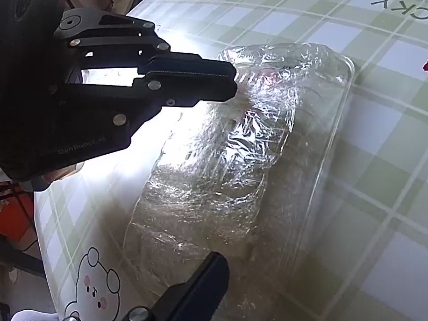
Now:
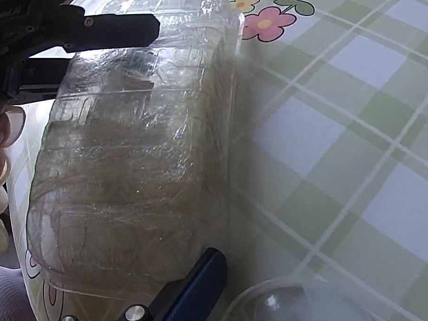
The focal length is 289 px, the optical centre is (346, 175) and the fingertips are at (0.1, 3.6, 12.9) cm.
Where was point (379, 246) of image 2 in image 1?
[379, 314]
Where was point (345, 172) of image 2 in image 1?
[345, 246]
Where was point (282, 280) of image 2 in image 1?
out of view
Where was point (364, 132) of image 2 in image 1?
[361, 204]
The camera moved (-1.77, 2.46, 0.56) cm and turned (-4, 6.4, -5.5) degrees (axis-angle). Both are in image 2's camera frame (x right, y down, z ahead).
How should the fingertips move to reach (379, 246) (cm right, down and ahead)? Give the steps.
Same point in image 1: (379, 314)
Lens distortion: large, but it mostly cancels out here
With the camera's turn undone = (379, 314) rotated by (4, -6.4, 5.5) degrees = (334, 290)
Disparity in x = 334 - 379 = -45 px
Pixels from centre = 334 - 346 = -12 px
Depth = (focal length * move right - pixels from centre * move ahead) / disparity = (289 * (-1.77) - (-12) * 0.56) / (-45) = (-511.53 - (-6.72)) / (-45) = -504.81 / (-45) = 11.2 cm
Right of the camera = (x - centre x) * depth / focal length = (379 - 346) * 11.2 / 289 = 1.3 cm
Down from the camera = (y - centre y) * depth / focal length = (246 - 175) * 11.2 / 289 = 2.8 cm
From the fingertips = (right, down, depth) - fingertips = (1.3, 2.8, 11.2) - (0.1, 3.6, 12.9) = (1.2, -0.8, -1.7) cm
Between the fingers? maybe
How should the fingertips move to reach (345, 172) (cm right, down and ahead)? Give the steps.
Same point in image 1: (345, 246)
Lens distortion: small
With the camera's turn undone = (345, 246) rotated by (4, -6.4, 5.5) degrees = (307, 223)
Disparity in y = 223 - 172 = 51 px
Pixels from centre = 223 - 175 = 48 px
Depth = (focal length * move down - pixels from centre * move ahead) / disparity = (289 * 2.46 - 48 * 0.56) / 51 = (710.94 - 26.88) / 51 = 684.06 / 51 = 13.4 cm
Right of the camera = (x - centre x) * depth / focal length = (345 - 346) * 13.4 / 289 = 0.0 cm
Down from the camera = (y - centre y) * depth / focal length = (172 - 175) * 13.4 / 289 = -0.1 cm
From the fingertips = (right, down, depth) - fingertips = (0.0, -0.1, 13.4) - (0.1, 3.6, 12.9) = (-0.1, -3.7, 0.5) cm
Between the fingers? no
